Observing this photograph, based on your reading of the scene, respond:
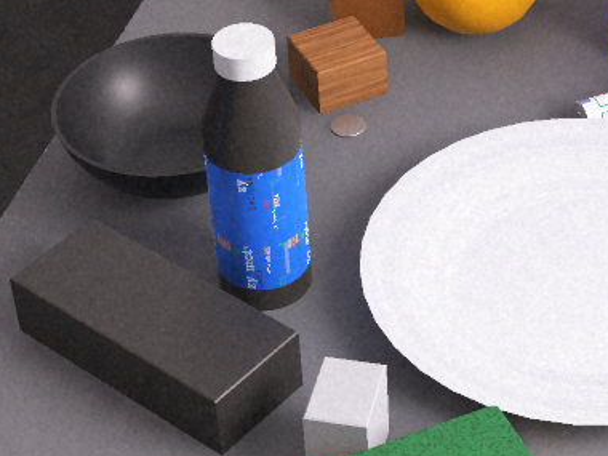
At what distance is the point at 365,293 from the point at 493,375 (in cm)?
8.2

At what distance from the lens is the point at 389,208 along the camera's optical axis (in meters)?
1.010

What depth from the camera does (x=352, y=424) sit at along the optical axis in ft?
2.814

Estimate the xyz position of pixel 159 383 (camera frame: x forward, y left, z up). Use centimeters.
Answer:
(91.2, 7.0, -7.5)

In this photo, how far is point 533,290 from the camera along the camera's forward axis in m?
0.979

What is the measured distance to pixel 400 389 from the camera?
936 mm

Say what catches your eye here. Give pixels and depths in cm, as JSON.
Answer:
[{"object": "bottle", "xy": [255, 173], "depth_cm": 92.4}, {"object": "coin", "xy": [348, 127], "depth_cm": 109.5}]

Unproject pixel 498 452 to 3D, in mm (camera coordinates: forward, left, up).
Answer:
(855, -88, -102)

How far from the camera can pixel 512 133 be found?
105.3 cm

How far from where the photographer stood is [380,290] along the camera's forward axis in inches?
37.94

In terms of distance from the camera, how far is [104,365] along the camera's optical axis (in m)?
0.941

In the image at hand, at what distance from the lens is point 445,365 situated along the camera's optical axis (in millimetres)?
923
